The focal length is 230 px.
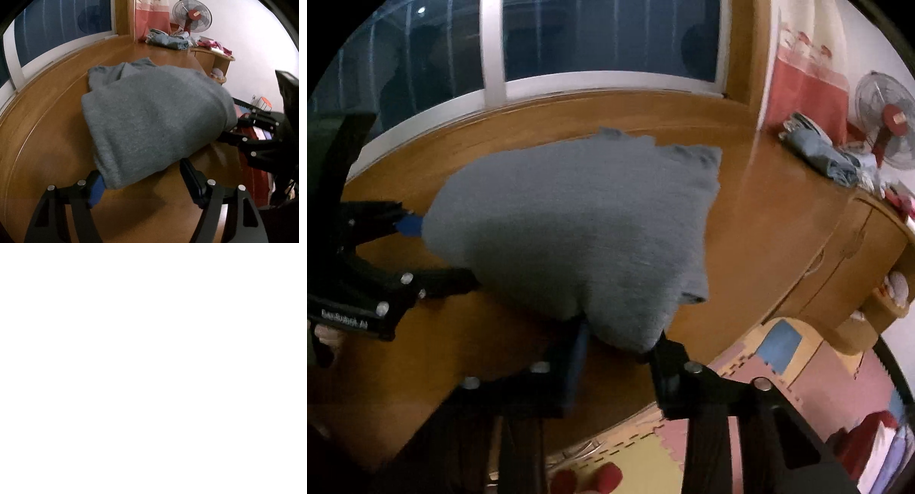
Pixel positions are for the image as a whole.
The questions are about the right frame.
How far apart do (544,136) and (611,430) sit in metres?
0.363

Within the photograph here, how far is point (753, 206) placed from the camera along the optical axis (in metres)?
0.253

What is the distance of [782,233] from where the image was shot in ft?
0.722

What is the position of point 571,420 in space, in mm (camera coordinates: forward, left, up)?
(107, 23, -88)

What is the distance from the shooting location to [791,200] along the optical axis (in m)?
0.279

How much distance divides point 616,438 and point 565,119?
3.034 feet

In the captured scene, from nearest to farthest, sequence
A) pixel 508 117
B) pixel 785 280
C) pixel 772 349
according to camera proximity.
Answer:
pixel 785 280, pixel 508 117, pixel 772 349

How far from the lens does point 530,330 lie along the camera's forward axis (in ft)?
0.454

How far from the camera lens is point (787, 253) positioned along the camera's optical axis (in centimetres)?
19.8

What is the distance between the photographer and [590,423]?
0.350ft

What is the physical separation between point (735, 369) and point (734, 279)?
86.5 cm

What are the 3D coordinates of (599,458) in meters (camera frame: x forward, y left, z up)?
(0.611, 0.046, -0.691)

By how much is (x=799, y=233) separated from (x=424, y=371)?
1.282 feet

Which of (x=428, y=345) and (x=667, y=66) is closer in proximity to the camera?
(x=428, y=345)

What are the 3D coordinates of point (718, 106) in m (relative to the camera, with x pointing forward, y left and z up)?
(0.454, -0.265, 0.391)

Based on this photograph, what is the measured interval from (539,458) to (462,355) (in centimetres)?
10.8

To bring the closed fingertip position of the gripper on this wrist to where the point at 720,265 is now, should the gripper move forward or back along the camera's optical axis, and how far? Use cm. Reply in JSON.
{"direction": "forward", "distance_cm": 5.8}

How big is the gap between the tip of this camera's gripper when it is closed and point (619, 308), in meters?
0.026

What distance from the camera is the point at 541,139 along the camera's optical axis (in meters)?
0.310

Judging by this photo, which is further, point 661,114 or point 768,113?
point 768,113

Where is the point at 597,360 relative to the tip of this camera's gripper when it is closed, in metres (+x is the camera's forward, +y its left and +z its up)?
(0.003, 0.010, -0.022)

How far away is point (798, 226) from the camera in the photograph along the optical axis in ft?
0.756

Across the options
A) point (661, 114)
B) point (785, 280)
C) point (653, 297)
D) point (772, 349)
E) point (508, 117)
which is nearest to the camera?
point (653, 297)

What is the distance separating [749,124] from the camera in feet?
1.818

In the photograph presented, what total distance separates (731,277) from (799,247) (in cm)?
12.3

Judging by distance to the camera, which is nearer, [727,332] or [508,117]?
[727,332]

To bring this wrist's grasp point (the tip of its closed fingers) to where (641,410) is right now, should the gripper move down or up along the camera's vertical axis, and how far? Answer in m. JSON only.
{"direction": "down", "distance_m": 0.046}
